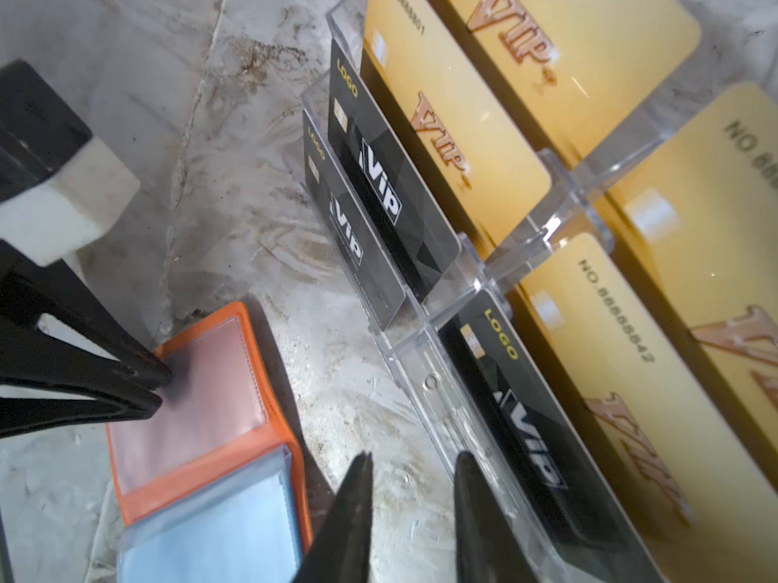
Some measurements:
If a plate must go to the right of both the black cards at (389,199) and the gold cards at (556,19) in the image, which one must it go beside, the black cards at (389,199) or the gold cards at (556,19)? The gold cards
Scanning the photo from top to bottom, do you reach the black cards at (389,199) after the gold cards at (556,19)? Yes
Suppose you skip the black cards at (389,199) except when it is nearer the camera than the gold cards at (556,19). Do you skip the black cards at (389,199)? Yes
If the robot shifts sideways to the camera's left, does it go toward or away from the gold cards at (556,19)? Away from
Taking image rows numbered from the bottom, is the row of the black cards at (389,199) minus the row of the gold cards at (556,19) positive or negative? Negative
